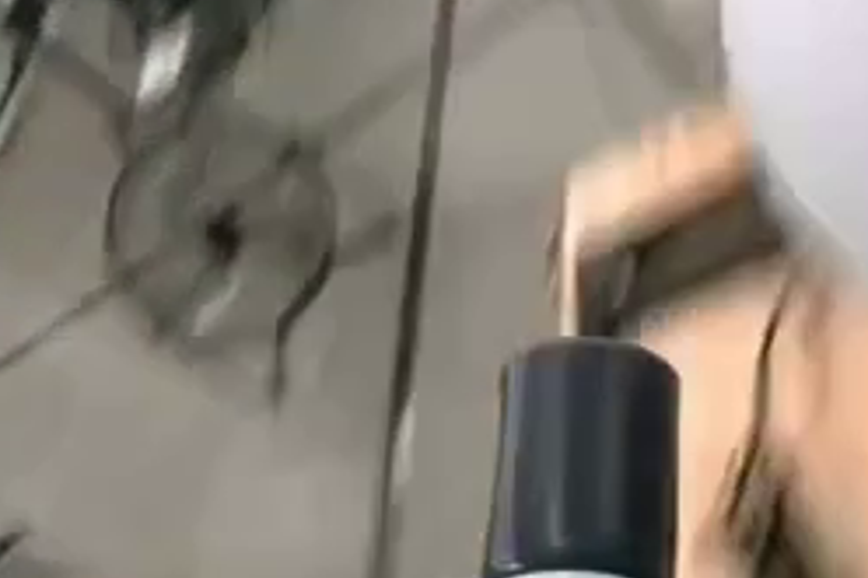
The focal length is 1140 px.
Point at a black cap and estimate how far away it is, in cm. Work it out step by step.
Location: (593, 397)
Edges: (499, 460), (674, 467)
Apparent size = sqrt((674 - 499)^2 + (467 - 460)^2) = 175 px
Physical size ≈ 1.6 cm
Depth = focal length * physical size / apparent size = 1140 * 1.6 / 175 = 10.4 cm
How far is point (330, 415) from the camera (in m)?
2.650
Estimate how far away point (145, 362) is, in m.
3.486
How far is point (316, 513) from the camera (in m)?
2.496
